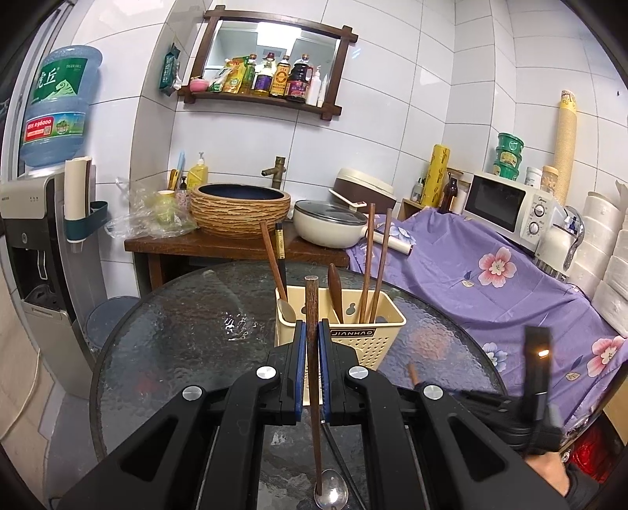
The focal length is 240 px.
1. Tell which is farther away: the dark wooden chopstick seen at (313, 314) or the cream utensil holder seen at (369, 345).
the cream utensil holder
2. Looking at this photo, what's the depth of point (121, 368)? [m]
~0.253 meters
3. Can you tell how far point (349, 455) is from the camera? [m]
~0.228 meters
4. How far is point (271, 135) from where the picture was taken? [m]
~1.010 meters
